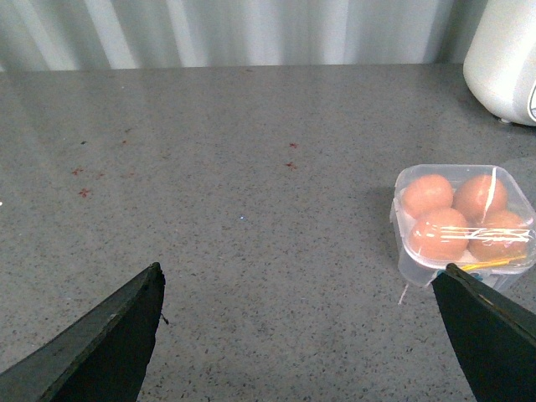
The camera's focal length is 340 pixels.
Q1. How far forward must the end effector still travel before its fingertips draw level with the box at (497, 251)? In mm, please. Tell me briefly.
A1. Approximately 123 millimeters.

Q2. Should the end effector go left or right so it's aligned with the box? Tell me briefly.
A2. Right.

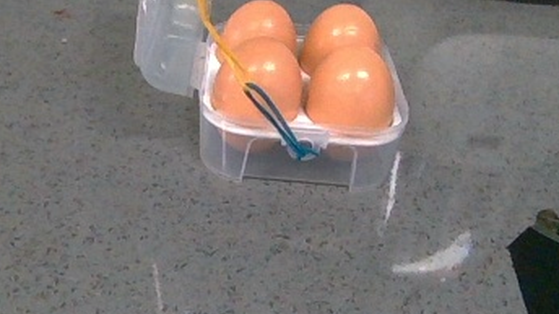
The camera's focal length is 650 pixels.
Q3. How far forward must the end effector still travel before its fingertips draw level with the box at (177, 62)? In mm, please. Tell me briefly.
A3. Approximately 182 millimeters.

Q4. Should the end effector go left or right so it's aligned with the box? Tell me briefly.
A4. Left.

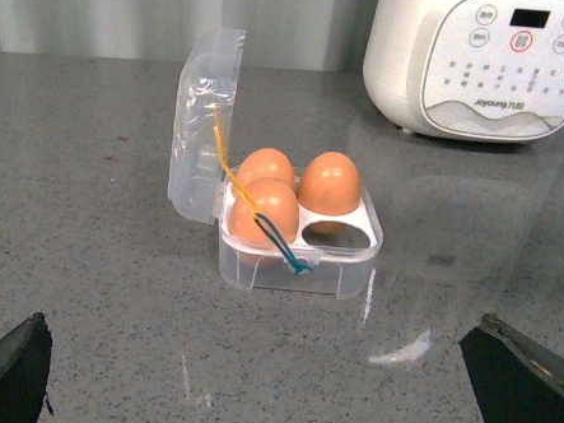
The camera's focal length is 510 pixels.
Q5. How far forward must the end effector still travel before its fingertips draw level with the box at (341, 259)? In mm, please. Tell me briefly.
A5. Approximately 167 millimeters.

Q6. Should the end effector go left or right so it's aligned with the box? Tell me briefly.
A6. Right.

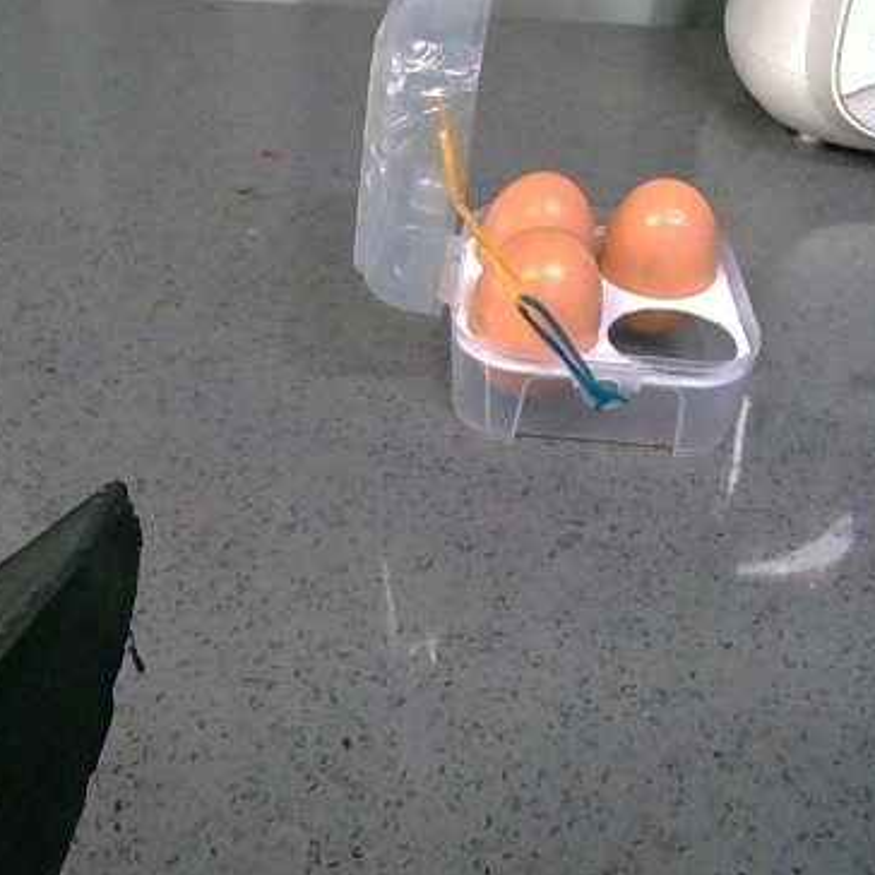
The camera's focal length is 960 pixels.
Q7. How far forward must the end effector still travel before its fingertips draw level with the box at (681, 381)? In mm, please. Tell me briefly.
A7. Approximately 166 millimeters.

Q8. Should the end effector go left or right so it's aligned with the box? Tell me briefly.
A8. Right.

